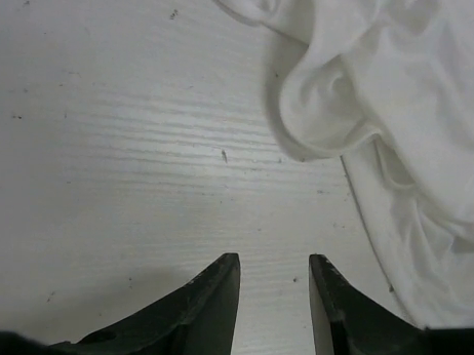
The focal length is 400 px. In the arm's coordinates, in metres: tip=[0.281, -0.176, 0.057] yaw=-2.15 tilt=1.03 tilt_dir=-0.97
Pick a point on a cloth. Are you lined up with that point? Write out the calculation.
Cloth: pixel (398, 87)
Going straight down, the gripper lands at: (222, 257)
Error right in the picture ≈ 0.092 m
Error up in the picture ≈ 0.091 m
Picture right, in the arm's axes = (cos(yaw), sin(yaw)) = (cos(-2.15), sin(-2.15)) = (-0.547, -0.837)
Picture up, in the arm's axes = (-sin(yaw), cos(yaw)) = (0.837, -0.547)
Move = error right · picture right + error up · picture up = 0.092 · (-0.547, -0.837) + 0.091 · (0.837, -0.547) = (0.026, -0.127) m
New position = tip + move = (0.281, -0.176) + (0.026, -0.127) = (0.307, -0.303) m
Distance to move = √(0.026² + (-0.127)²) = 0.130 m
Lined up (within 0.02 m)? 0.130 ≥ 0.02, so no
